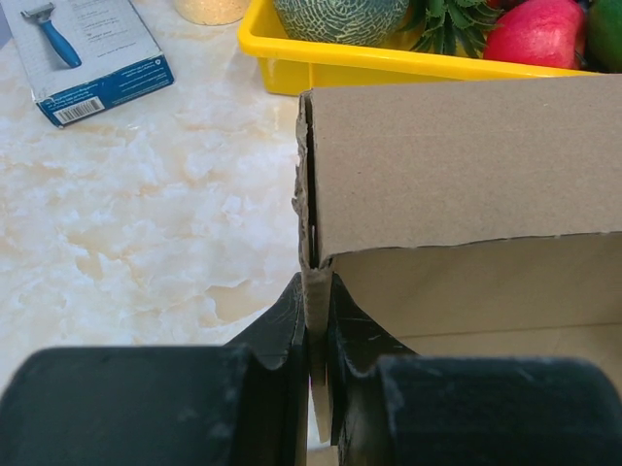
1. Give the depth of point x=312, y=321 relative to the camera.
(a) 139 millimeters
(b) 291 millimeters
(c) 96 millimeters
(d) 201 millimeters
c
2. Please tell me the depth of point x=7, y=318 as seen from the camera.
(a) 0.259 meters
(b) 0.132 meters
a
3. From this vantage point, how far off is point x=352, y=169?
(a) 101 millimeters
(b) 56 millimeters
a
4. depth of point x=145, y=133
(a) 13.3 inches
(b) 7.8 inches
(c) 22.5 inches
a
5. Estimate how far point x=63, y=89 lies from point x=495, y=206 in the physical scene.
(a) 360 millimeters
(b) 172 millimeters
a
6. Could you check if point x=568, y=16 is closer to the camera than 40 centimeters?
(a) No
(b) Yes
b
